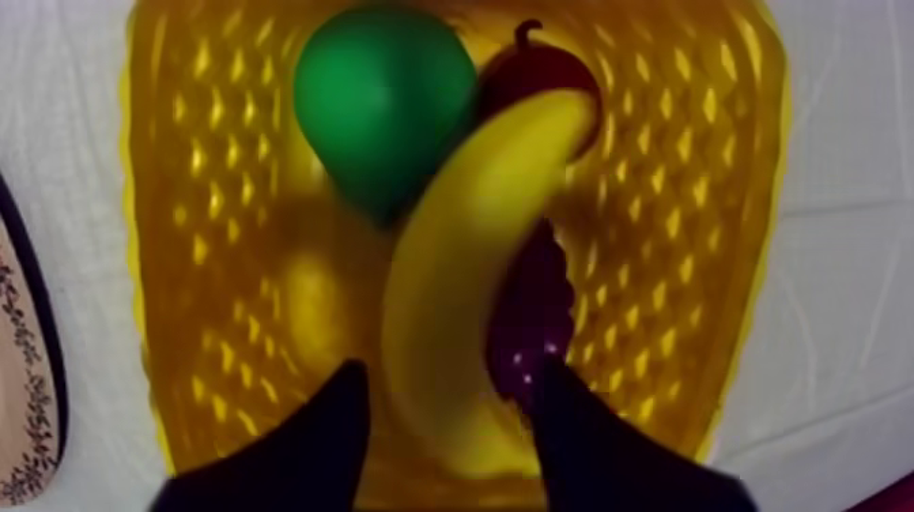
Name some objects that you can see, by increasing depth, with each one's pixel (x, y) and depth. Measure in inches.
green toy pear: [384, 93], 6.1 in
red toy cherry: [528, 68], 7.0 in
yellow plastic basket: [255, 282], 7.3 in

